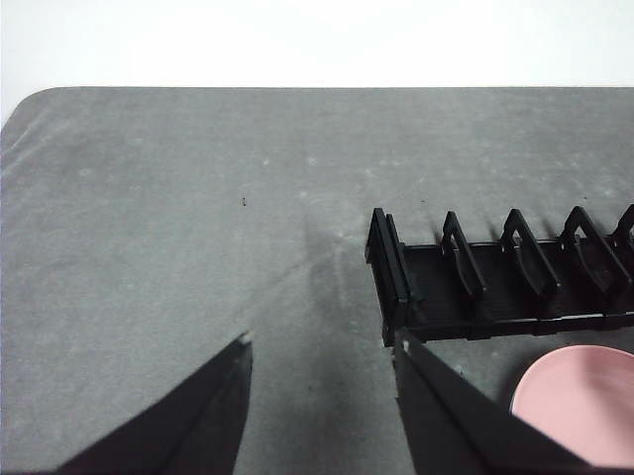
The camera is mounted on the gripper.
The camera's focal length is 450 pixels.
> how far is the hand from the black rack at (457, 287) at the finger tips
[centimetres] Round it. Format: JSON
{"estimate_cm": 39}
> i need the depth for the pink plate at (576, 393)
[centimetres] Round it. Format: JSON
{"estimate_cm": 41}
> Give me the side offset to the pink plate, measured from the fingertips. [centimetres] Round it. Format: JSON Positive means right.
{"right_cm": 23}
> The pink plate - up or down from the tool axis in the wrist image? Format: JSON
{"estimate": "down"}
